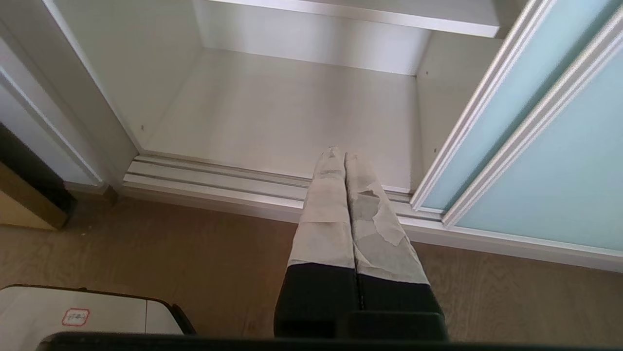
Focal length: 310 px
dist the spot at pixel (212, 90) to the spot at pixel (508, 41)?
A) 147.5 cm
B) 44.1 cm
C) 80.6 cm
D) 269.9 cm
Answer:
C
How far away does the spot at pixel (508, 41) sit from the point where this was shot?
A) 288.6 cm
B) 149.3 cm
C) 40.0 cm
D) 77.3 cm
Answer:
C
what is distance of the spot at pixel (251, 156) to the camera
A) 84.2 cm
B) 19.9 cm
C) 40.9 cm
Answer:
A
